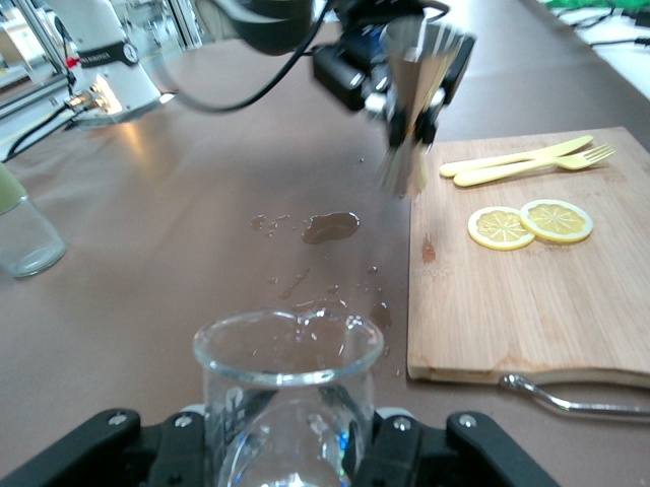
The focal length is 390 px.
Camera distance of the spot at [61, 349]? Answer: 37.1 cm
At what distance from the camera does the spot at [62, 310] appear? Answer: 41.5 cm
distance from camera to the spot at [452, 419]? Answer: 10.6 cm
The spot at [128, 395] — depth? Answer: 31.5 cm
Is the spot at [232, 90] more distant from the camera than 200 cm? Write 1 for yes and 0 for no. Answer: 0
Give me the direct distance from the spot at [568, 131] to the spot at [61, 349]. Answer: 62.6 cm
